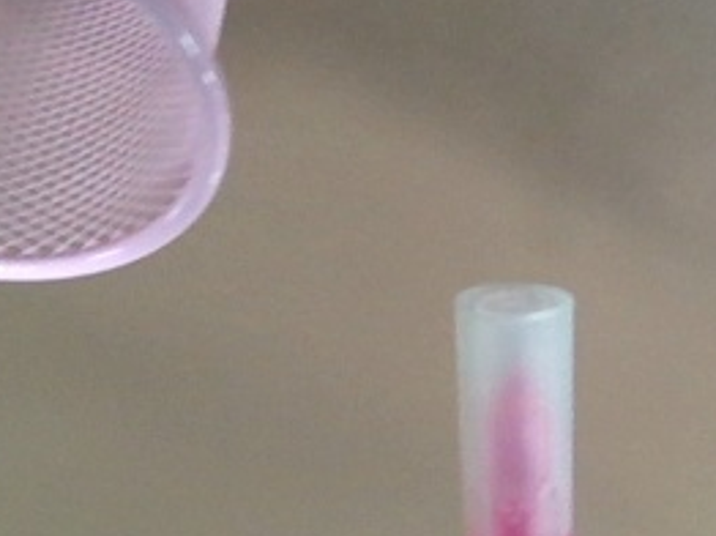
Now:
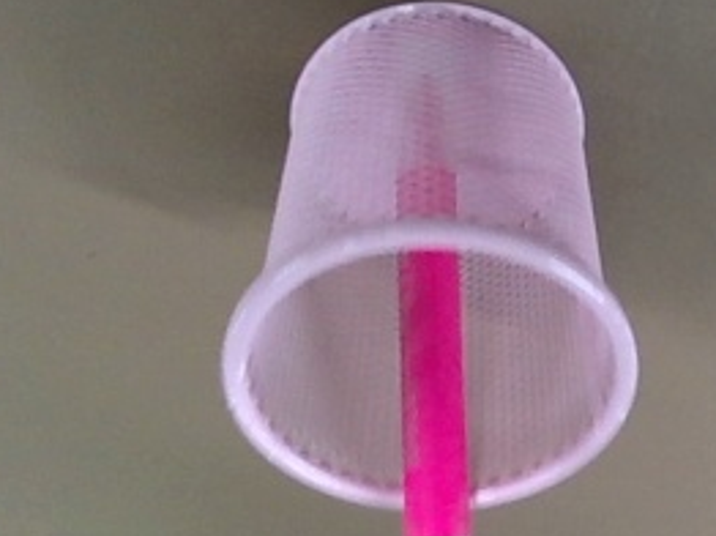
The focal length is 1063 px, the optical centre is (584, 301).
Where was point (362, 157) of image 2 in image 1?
out of view
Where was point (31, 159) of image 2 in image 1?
out of view
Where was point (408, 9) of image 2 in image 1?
out of view
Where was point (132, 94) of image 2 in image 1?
out of view
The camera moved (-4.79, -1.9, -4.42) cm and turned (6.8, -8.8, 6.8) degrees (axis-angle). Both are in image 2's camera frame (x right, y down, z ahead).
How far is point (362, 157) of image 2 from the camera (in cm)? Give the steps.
In image 1: out of view, so can't triangulate
Estimated depth ≈ 23.2 cm
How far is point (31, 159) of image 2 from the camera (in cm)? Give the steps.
In image 1: out of view, so can't triangulate
Estimated depth ≈ 29.6 cm
